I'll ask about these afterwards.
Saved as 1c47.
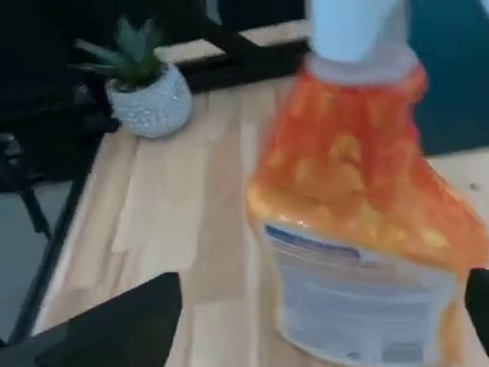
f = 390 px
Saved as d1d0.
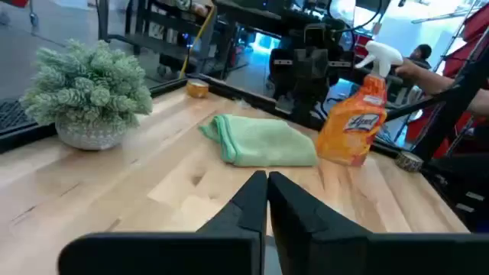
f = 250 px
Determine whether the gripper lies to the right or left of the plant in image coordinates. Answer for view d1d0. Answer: right
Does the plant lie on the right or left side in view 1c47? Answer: left
